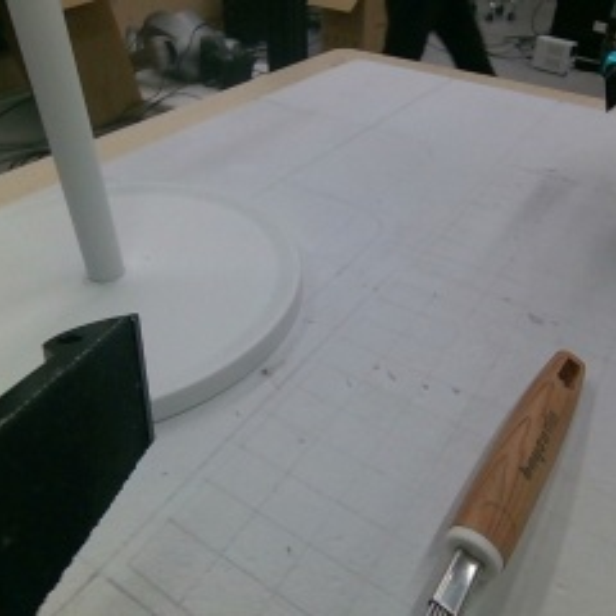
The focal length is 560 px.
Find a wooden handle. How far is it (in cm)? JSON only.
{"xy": [509, 483], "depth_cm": 19.3}
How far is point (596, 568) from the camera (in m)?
0.193
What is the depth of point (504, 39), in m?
3.590
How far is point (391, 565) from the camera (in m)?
0.191
